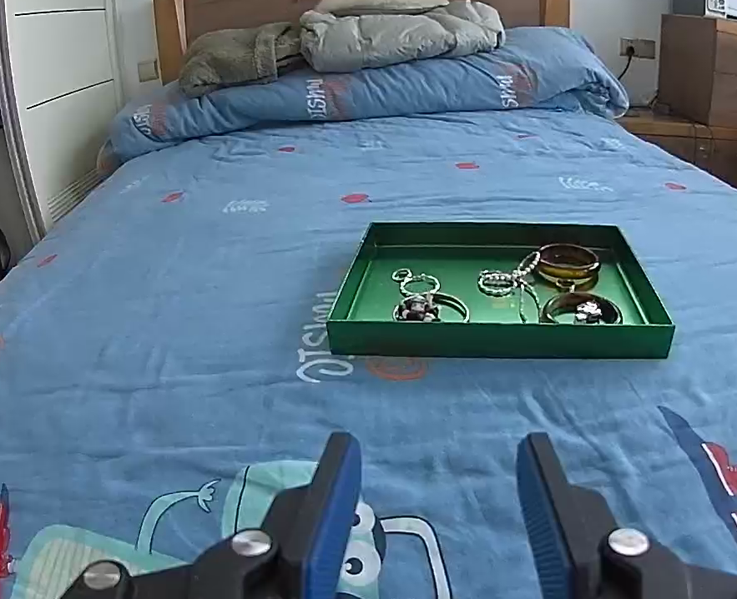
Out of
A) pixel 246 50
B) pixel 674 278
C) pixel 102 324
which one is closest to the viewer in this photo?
pixel 674 278

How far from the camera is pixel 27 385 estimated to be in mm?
465

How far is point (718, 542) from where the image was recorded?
9.40 inches

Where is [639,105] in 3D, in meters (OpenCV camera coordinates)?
(1.093, -0.818, 1.794)

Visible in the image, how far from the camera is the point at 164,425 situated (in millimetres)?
394

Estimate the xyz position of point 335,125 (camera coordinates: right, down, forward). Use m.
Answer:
(-0.100, -0.478, 1.359)

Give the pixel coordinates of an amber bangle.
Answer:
(567,264)

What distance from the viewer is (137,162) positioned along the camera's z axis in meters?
1.296

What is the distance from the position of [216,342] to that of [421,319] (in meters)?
0.200

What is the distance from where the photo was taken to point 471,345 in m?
0.421

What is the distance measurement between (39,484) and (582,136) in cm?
126.3

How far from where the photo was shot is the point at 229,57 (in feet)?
4.324

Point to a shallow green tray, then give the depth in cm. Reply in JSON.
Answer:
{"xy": [413, 339], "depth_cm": 42.8}

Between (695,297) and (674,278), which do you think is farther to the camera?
(674,278)

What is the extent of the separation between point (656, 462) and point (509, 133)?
39.03 inches

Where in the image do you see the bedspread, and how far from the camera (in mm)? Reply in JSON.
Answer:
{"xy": [196, 283], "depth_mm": 603}

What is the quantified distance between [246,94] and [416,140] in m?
0.570

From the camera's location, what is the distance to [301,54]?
136.2 cm

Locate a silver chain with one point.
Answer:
(503, 280)

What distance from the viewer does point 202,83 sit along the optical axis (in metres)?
1.327

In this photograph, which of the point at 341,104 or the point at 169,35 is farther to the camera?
the point at 169,35
